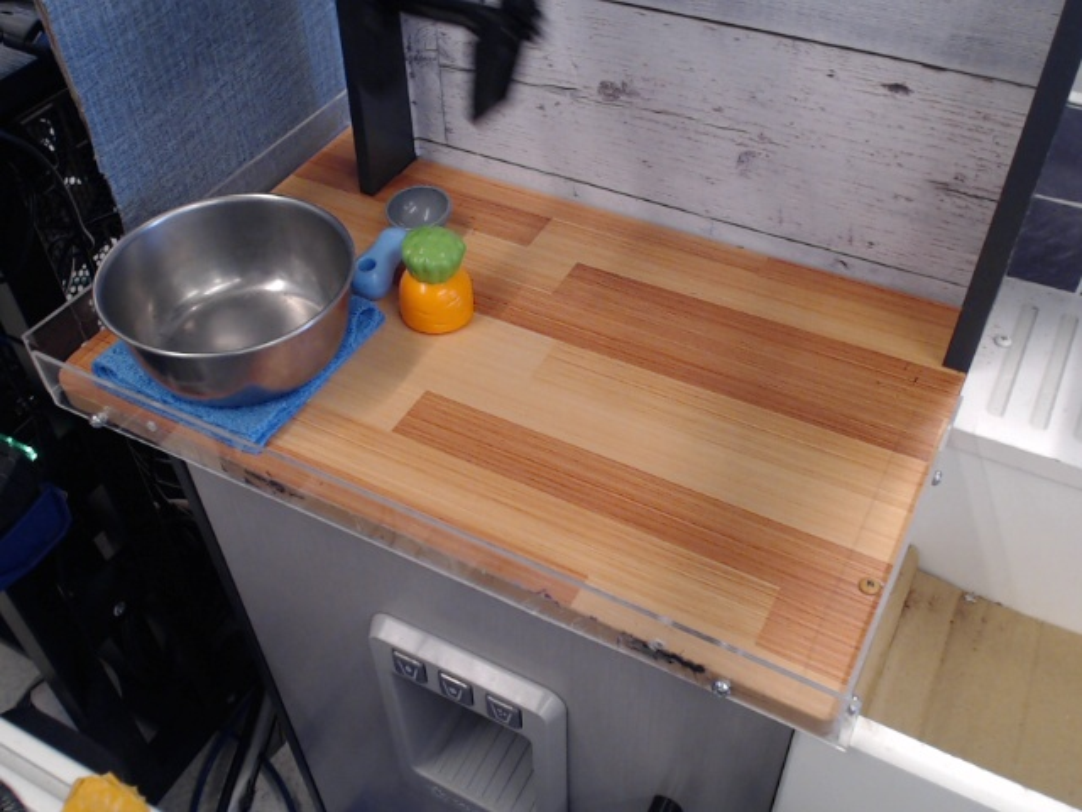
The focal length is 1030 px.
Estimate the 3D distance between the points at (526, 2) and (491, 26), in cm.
1.7
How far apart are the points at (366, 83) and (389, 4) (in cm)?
3.6
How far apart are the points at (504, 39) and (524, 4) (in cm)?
1.6
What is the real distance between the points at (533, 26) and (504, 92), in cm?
4.3
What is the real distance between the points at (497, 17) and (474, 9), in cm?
1.8
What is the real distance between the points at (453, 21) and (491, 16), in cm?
2.6
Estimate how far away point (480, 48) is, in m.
0.420
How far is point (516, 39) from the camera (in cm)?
42.1
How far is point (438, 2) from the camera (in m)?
0.427
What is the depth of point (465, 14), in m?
0.425
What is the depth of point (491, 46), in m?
0.417
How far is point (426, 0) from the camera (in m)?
0.429
